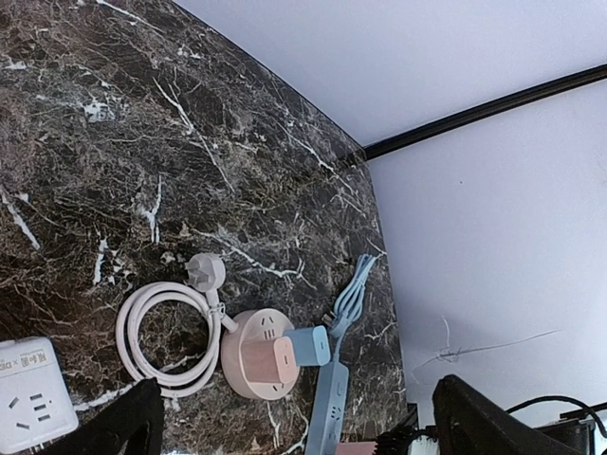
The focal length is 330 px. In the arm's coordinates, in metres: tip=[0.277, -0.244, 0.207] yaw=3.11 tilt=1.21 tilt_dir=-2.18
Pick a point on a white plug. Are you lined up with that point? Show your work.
White plug: pixel (36, 409)
Going straight down, the gripper lands at: (88, 373)
Offset right in the picture ≈ -0.050 m
Offset up in the picture ≈ -0.026 m
Picture right, in the arm's axes = (cos(yaw), sin(yaw)) = (cos(3.11), sin(3.11)) = (-1.000, 0.032)
Picture up, in the arm's axes = (-sin(yaw), cos(yaw)) = (-0.032, -1.000)
Move = offset right × picture right + offset up × picture up = -0.050 × (-1.000, 0.032) + (-0.026) × (-0.032, -1.000) = (0.051, 0.024) m
Goal = tip + move = (0.277, -0.244) + (0.051, 0.024) = (0.328, -0.220) m
Length of the move = √(0.051² + 0.024²) = 0.056 m
Lined up (within 0.02 m)? 0.056 ≥ 0.02, so no
